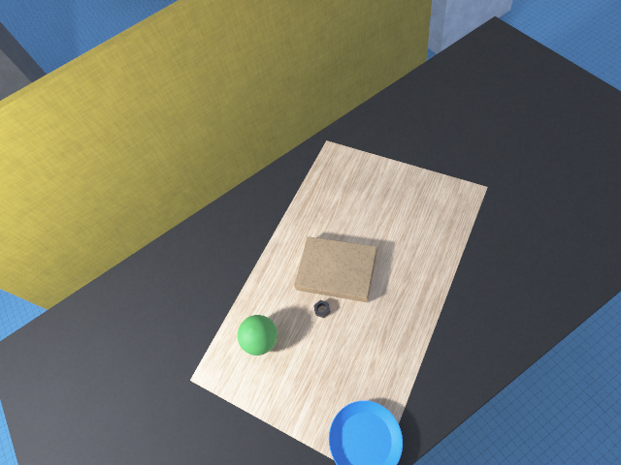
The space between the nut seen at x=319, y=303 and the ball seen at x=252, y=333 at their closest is 0.07 metres.
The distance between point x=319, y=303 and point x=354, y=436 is 0.22 metres.
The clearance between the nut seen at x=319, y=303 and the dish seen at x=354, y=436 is 0.15 metres.
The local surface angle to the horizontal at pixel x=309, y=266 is 0 degrees.
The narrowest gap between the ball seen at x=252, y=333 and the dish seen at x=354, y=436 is 0.15 metres.
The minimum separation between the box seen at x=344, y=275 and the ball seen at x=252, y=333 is 0.07 metres.
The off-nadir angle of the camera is 29 degrees.
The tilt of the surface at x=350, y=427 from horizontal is 0 degrees.
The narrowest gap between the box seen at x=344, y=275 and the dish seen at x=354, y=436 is 0.16 metres.
